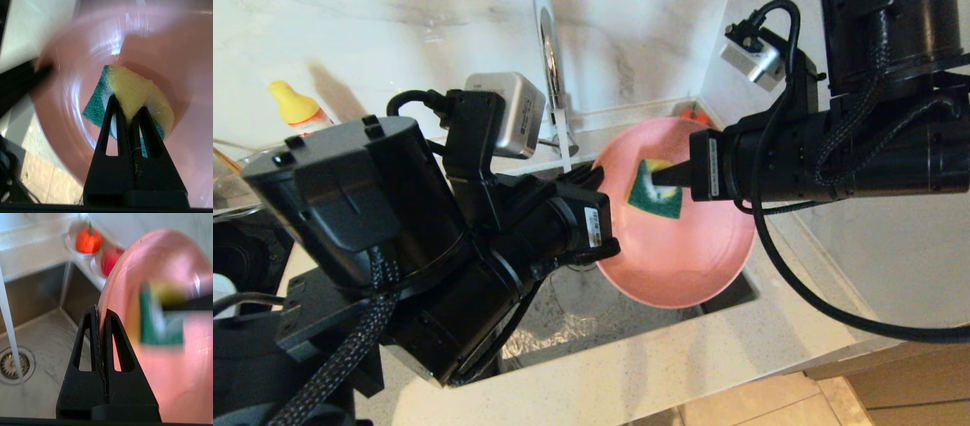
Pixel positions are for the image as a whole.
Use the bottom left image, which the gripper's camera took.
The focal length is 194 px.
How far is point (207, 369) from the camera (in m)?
0.228
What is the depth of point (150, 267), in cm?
18.5
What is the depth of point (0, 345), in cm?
58.5
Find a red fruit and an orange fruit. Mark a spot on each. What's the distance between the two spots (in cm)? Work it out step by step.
Red fruit: at (110, 260), depth ≈ 50.3 cm
Orange fruit: at (88, 241), depth ≈ 54.4 cm
Gap across the image ≈ 8.9 cm
Depth gap = 54.4 - 50.3 = 4.1 cm
Distance = √(gap across the image² + depth gap²) = √(8.9² + 4.1²) = 9.8 cm
